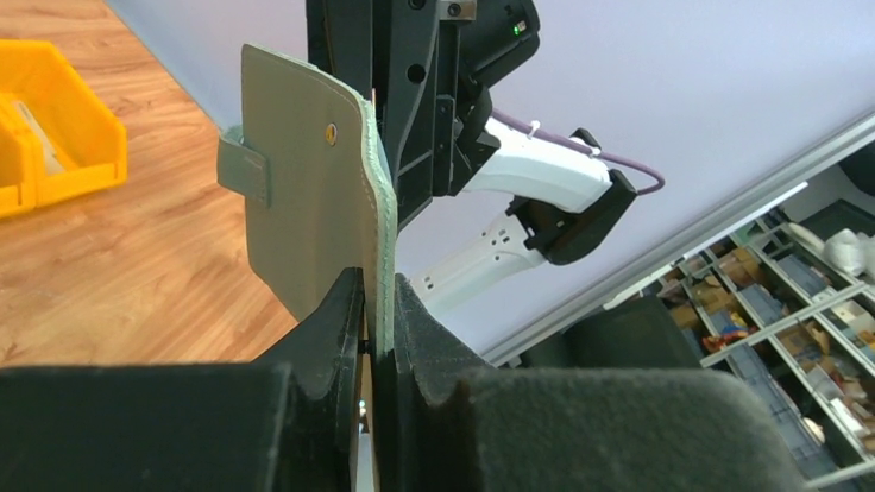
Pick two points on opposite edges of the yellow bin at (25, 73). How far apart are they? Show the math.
Actual span ≈ 18.5 cm
Opposite edges: (10, 40), (94, 190)
Span in pixels = sqrt((94 - 10)^2 + (190 - 40)^2) = 172 px
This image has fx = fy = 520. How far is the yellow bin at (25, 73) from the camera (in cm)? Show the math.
Distance from the camera = focal length * actual span / span in pixels = 520 * 18.5 / 172 = 55.9 cm
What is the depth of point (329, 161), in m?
0.148
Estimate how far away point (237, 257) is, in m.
0.722
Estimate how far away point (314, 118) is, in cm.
15.1
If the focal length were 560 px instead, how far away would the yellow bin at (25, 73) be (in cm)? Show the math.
Distance from the camera = focal length * actual span / span in pixels = 560 * 18.5 / 172 = 60.2 cm
